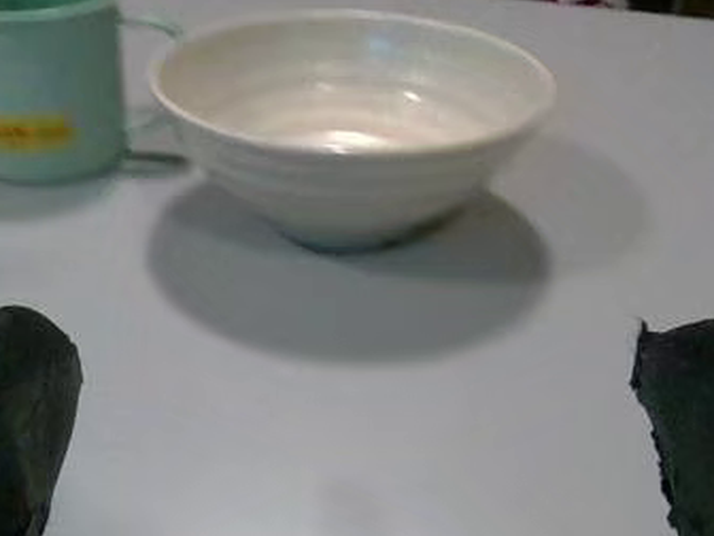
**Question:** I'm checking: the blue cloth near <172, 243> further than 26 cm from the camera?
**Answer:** No blue cloth in view, so I can't say.

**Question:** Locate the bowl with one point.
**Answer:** <351, 120>

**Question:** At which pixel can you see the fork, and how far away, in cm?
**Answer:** I can't answer that: there isn't a fork in the photo.

